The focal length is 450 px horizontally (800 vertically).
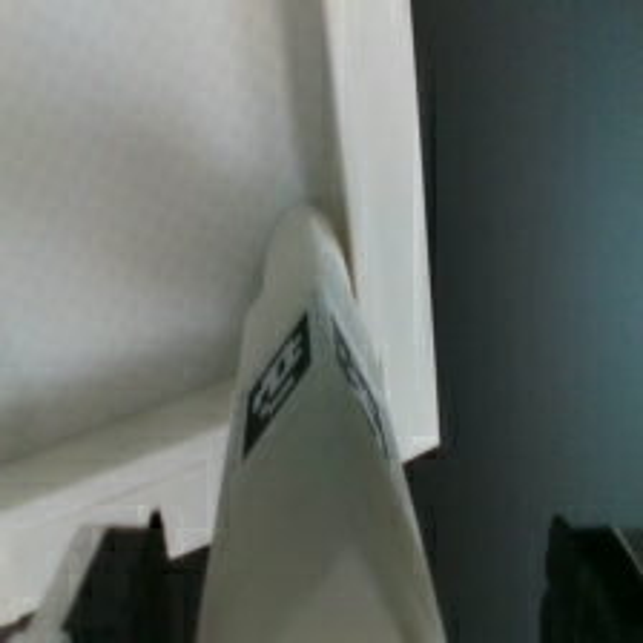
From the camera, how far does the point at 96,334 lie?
0.609 ft

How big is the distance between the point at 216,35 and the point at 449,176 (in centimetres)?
9.8

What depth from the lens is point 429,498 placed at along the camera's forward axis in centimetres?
21.9

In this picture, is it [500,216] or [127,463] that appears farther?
[500,216]

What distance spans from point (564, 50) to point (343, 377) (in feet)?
0.494

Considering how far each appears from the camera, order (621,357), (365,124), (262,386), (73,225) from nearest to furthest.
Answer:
(262,386), (365,124), (73,225), (621,357)

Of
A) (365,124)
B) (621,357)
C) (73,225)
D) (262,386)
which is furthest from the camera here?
(621,357)

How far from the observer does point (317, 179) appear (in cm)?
18.2

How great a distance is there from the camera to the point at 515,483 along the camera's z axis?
223 millimetres

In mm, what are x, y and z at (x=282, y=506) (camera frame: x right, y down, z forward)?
(-7, 17, 74)

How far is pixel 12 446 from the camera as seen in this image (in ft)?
0.628

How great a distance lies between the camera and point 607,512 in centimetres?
23.3

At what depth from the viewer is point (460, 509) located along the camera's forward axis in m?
0.222

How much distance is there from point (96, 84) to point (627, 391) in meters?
0.246

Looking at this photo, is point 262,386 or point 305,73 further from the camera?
point 305,73

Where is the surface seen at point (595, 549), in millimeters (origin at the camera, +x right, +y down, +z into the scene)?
(45, 22, 76)

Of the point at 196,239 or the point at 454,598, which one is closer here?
the point at 196,239

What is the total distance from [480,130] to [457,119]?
0.010 m

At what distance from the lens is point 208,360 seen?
193 millimetres

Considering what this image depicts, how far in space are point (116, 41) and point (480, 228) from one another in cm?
15.0

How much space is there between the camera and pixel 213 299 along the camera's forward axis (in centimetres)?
18.8

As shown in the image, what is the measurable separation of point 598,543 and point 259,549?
0.057 metres

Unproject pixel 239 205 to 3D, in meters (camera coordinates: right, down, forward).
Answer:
(-0.035, -0.025, 0.181)
